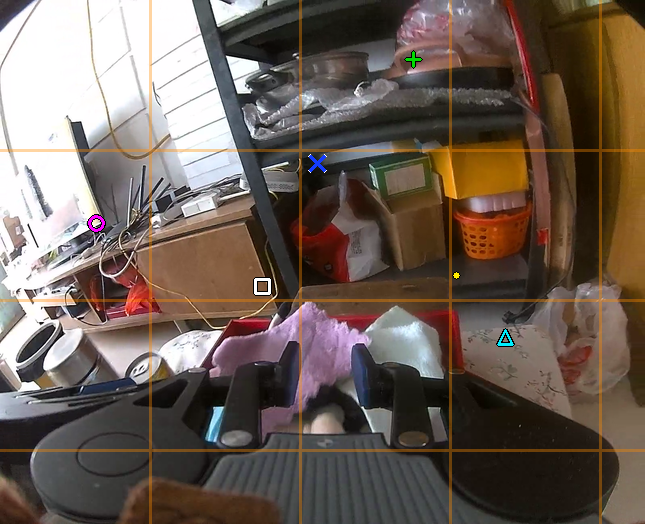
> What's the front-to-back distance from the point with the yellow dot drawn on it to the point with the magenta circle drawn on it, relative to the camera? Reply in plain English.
Roughly 11.3 inches.
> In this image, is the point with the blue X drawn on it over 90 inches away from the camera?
nope
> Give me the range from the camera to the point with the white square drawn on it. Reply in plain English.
It's roughly 27.4 inches from the lens.
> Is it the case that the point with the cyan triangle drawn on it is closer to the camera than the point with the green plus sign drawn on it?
yep
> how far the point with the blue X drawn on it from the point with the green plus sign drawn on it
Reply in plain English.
21.3 inches or so.
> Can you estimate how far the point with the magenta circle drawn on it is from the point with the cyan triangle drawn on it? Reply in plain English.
52.0 inches or so.
